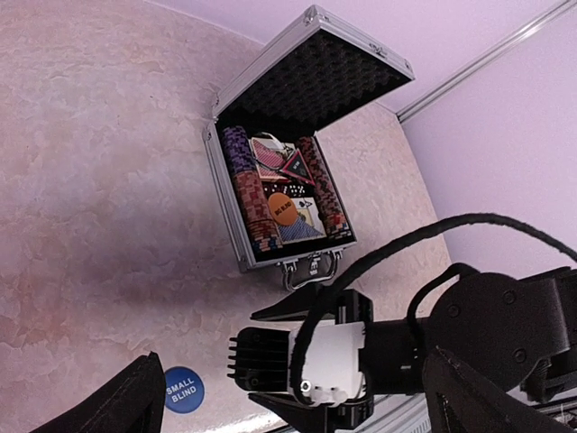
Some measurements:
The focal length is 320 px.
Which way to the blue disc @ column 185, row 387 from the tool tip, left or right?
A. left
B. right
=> A
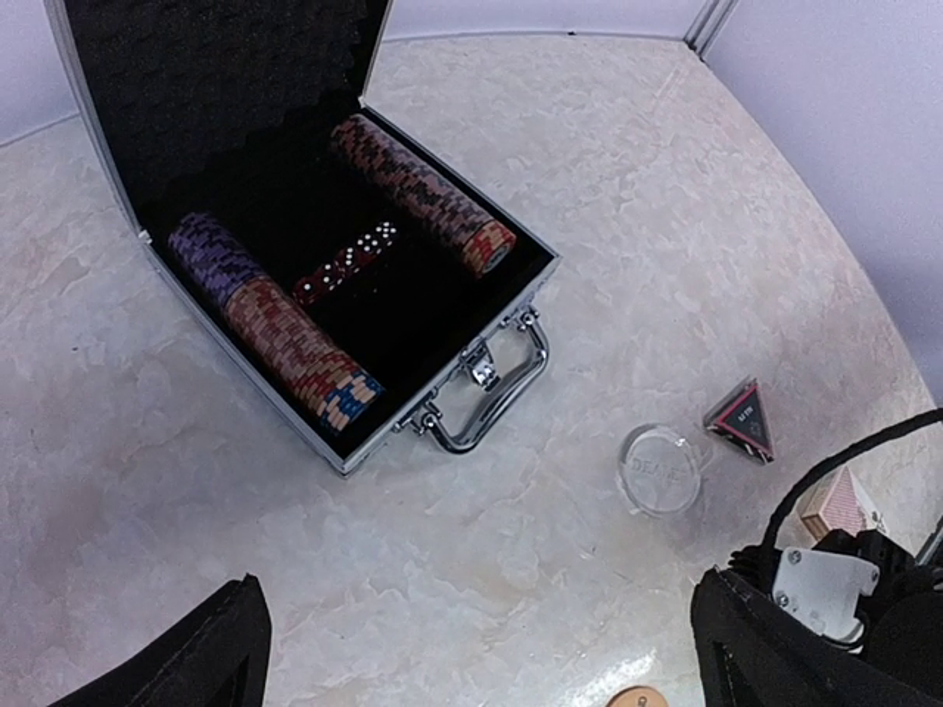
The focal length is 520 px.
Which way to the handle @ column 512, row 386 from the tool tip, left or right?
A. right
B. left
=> A
